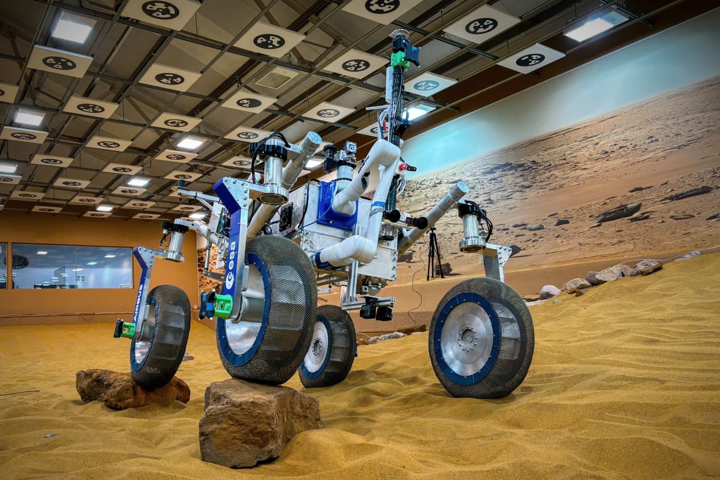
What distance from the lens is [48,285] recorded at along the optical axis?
14961 millimetres

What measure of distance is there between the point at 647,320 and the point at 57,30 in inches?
275

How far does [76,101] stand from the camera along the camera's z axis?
24.7ft

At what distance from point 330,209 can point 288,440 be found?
1759mm

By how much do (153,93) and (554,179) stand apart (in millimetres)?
6977

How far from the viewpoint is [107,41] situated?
7285 mm

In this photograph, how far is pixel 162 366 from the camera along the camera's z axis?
337cm

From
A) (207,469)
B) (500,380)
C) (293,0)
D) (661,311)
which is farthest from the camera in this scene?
(293,0)

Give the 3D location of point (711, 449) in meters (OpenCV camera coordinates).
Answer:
(1.15, 0.69, 1.64)

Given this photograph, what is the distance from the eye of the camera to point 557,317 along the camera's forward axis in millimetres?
4766

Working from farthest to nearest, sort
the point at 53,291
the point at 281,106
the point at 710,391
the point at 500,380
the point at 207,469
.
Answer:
the point at 53,291, the point at 281,106, the point at 500,380, the point at 710,391, the point at 207,469

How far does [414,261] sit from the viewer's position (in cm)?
934

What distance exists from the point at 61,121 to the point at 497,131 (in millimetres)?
8181

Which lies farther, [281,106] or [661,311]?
[281,106]

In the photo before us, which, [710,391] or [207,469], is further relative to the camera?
[710,391]

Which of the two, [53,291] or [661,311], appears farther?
[53,291]

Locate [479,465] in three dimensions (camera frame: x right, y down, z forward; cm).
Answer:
(41, 78, 174)

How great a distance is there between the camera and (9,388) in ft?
14.6

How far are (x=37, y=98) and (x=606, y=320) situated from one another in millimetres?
9647

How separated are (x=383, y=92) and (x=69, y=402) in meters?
6.38

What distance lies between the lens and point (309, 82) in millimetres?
8508

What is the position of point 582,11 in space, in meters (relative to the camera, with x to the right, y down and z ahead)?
(3.00, -3.08, 6.76)

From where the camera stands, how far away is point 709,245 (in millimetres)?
5559
